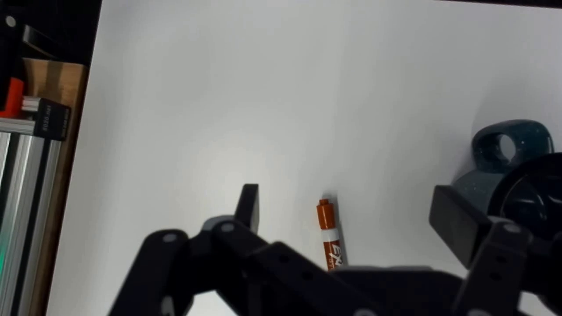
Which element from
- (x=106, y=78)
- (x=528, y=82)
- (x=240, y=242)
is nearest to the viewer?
(x=240, y=242)

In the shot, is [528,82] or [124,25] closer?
[528,82]

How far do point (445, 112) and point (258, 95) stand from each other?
0.190 meters

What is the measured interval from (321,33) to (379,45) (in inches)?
2.44

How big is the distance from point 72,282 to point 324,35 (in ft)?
1.200

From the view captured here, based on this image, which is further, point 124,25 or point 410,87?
point 124,25

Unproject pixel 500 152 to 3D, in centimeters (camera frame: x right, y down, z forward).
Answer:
(19.1, -0.7, 28.3)

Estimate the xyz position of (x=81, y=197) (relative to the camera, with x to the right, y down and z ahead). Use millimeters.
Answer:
(-214, 40, 341)

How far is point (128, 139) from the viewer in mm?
344

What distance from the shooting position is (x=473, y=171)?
0.992 ft

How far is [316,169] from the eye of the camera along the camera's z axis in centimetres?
32.7

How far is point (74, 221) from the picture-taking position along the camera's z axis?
33.9cm

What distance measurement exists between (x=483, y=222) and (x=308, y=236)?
21.1cm

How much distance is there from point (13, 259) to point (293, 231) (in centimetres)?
26.6

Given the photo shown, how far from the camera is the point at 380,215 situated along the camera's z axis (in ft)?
1.045

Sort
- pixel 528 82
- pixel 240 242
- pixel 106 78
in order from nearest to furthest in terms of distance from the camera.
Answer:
pixel 240 242
pixel 528 82
pixel 106 78

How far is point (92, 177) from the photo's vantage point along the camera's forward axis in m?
0.342

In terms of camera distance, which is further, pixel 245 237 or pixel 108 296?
pixel 108 296

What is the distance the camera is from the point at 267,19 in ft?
1.133

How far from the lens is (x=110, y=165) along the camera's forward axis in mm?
342

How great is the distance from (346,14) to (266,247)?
0.310 metres

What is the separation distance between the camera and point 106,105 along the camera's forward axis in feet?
1.145

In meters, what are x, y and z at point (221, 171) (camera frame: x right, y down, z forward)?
(-0.064, 0.012, 0.334)
